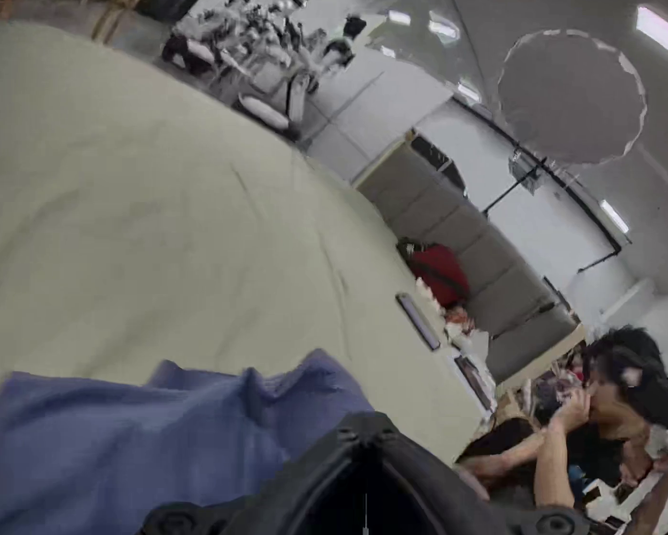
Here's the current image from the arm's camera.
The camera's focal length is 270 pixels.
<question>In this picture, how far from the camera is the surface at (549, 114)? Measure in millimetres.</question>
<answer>976 mm</answer>
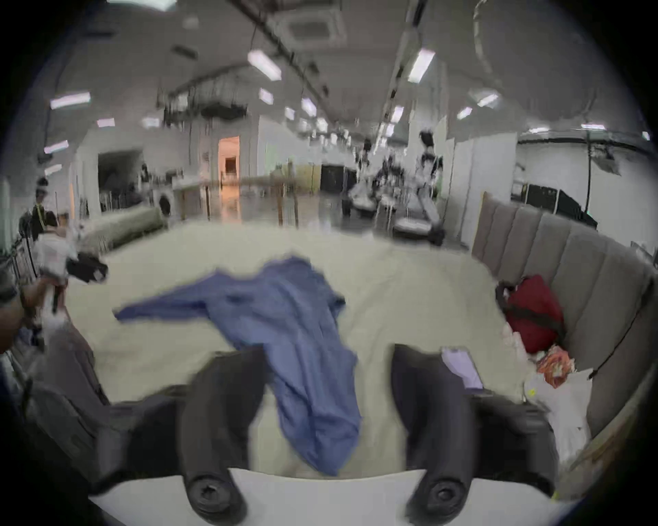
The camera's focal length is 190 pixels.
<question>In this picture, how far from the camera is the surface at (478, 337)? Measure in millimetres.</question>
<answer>376 mm</answer>
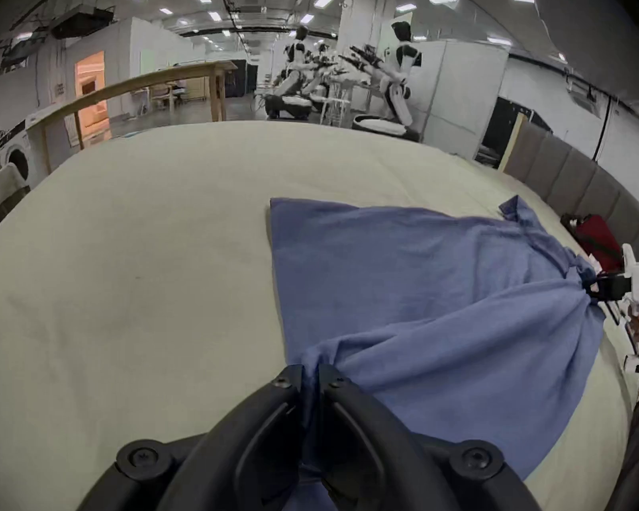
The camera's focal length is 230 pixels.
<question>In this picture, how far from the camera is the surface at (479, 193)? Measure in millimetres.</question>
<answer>460 mm</answer>
